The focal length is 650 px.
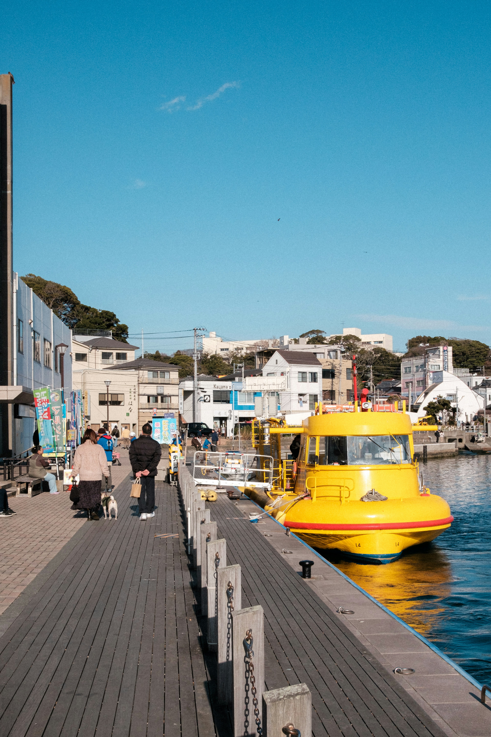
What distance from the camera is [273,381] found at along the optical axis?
182 ft

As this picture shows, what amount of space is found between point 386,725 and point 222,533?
781 centimetres

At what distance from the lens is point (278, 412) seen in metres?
27.7

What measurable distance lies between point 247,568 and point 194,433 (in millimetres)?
46084

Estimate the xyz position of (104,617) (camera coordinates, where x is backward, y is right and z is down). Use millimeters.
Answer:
(-7020, -1516, 2664)

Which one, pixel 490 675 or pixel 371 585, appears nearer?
pixel 490 675

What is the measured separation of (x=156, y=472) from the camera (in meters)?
14.3

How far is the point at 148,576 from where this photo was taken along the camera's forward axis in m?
8.82

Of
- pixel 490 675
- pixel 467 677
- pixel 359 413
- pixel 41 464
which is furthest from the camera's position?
pixel 41 464

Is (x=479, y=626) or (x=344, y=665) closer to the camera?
(x=344, y=665)

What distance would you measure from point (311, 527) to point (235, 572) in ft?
28.1

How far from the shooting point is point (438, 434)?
213 feet

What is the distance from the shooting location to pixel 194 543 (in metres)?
9.42

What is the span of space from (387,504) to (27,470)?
12.8 m

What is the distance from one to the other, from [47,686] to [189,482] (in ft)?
27.4

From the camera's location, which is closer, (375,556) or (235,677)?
(235,677)

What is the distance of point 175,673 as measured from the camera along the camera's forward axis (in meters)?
5.56

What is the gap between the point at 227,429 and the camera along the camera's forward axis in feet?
241

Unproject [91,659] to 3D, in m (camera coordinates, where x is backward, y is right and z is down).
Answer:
(-5.82, -1.37, 2.59)

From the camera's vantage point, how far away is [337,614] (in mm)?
7176

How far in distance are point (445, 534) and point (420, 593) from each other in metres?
7.22

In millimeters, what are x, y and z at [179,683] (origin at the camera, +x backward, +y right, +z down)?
(-5355, -538, 2575)

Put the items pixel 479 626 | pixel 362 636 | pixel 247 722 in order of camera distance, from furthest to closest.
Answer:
pixel 479 626 → pixel 362 636 → pixel 247 722
